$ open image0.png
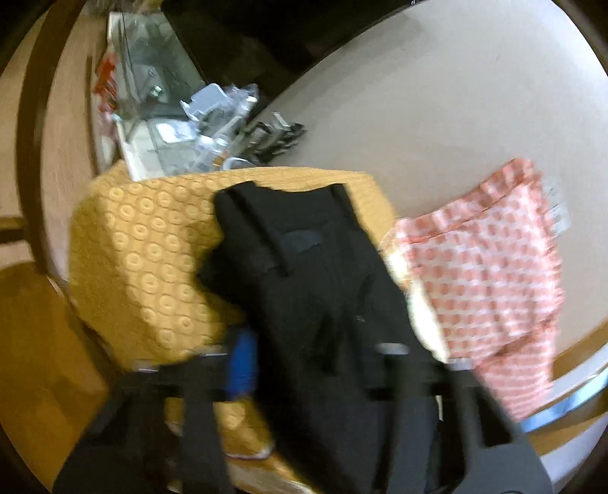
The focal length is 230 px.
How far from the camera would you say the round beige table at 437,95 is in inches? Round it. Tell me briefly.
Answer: Around 18 inches.
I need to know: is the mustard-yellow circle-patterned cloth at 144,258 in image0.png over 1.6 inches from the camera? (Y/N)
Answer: Y.
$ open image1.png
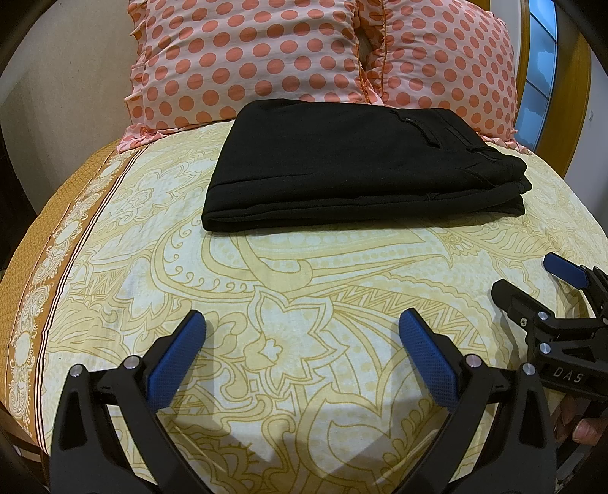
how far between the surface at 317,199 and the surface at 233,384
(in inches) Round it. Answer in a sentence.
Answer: That's roughly 5 inches.
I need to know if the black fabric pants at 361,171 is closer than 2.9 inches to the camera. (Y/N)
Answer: N.
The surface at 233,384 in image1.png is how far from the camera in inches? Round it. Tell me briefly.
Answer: Roughly 4 inches from the viewpoint.
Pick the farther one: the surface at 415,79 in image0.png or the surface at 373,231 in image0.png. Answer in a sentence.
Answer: The surface at 415,79 in image0.png is the farther one.
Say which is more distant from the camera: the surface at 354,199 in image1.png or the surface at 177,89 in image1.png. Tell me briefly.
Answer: Probably the surface at 177,89 in image1.png.
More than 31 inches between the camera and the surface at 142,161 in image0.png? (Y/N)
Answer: N.
